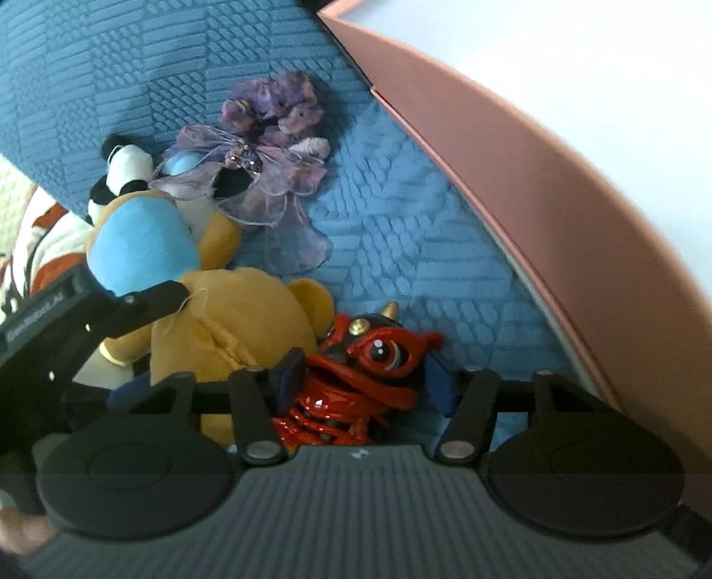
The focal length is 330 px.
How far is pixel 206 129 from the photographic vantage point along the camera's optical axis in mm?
271

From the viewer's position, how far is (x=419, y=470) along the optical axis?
53 mm

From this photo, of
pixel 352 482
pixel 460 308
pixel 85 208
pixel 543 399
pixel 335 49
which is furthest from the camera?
pixel 85 208

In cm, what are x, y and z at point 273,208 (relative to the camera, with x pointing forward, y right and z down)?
(29.4, -8.0, -6.7)

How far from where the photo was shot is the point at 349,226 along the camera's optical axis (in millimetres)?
264

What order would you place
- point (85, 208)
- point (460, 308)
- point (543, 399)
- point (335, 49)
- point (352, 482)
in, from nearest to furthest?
point (352, 482)
point (543, 399)
point (460, 308)
point (335, 49)
point (85, 208)

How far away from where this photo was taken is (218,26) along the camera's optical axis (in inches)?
7.78

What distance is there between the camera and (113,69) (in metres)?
0.192

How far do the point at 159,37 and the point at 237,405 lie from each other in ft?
0.984

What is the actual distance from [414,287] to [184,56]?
273 mm

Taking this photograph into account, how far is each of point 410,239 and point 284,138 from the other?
145 mm

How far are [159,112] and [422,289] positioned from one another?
283mm

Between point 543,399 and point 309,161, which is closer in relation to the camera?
point 543,399

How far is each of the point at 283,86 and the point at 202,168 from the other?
0.107 metres

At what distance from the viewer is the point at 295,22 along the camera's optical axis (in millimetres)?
209

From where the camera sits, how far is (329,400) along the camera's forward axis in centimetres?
13.3

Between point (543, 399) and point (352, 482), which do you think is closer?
point (352, 482)

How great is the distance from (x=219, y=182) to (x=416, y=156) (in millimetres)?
183

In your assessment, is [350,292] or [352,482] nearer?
[352,482]

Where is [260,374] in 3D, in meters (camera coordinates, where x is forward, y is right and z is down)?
(0.098, -0.031, 0.029)

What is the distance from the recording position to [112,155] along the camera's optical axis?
256mm

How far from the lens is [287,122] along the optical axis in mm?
258

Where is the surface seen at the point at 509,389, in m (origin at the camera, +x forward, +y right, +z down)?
(0.085, 0.042, 0.031)
